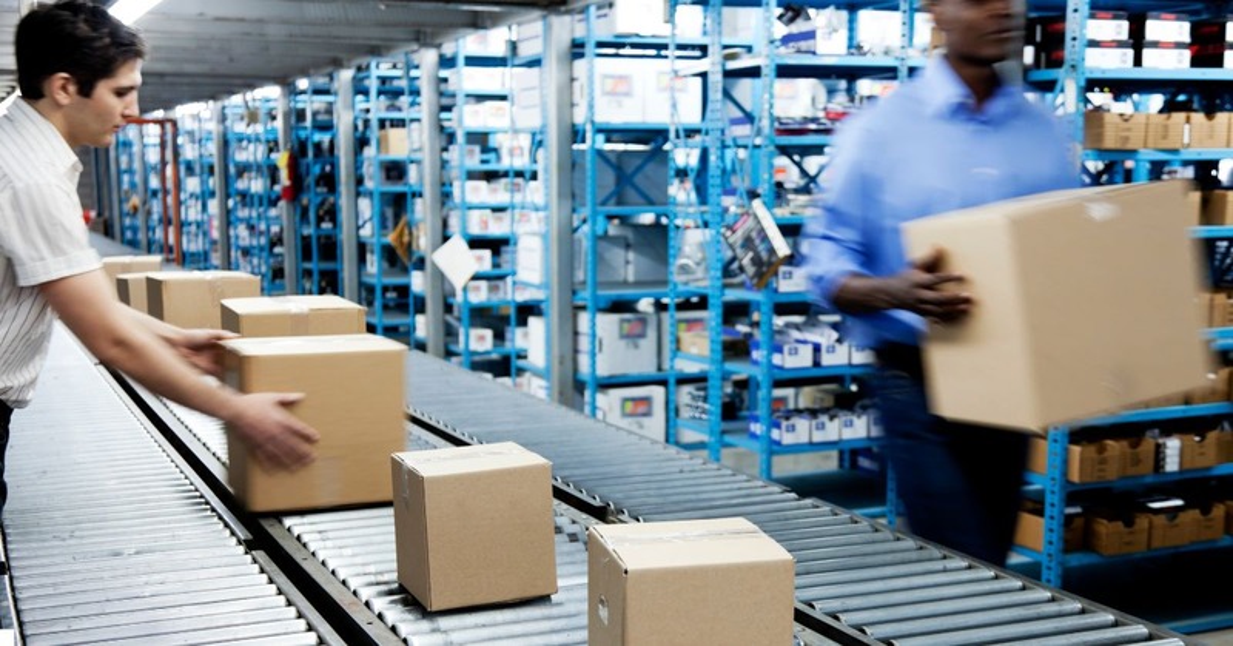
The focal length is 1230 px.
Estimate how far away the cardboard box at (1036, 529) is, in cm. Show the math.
Edges: (1015, 529), (1085, 529)
Real size ≈ 31.5 cm
Size in pixels = 1085 − 1015 = 70 px
Depth = focal length × real size ÷ size in pixels = 1230 × 31.5 ÷ 70 = 553.5 cm
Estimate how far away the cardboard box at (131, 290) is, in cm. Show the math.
Edges: (140, 272), (141, 311)
Real size ≈ 18.0 cm
Size in pixels = √((141 − 140)² + (311 − 272)²) = 39 px
Depth = focal length × real size ÷ size in pixels = 1230 × 18.0 ÷ 39 = 567.7 cm
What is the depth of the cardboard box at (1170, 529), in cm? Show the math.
Edges: (1149, 528), (1197, 528)
Real size ≈ 21.5 cm
Size in pixels = 1197 − 1149 = 48 px
Depth = focal length × real size ÷ size in pixels = 1230 × 21.5 ÷ 48 = 550.9 cm
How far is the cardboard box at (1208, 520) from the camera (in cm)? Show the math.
Edges: (1213, 503), (1213, 540)
Real size ≈ 17.3 cm
Size in pixels = 540 − 503 = 37 px
Depth = focal length × real size ÷ size in pixels = 1230 × 17.3 ÷ 37 = 575.1 cm
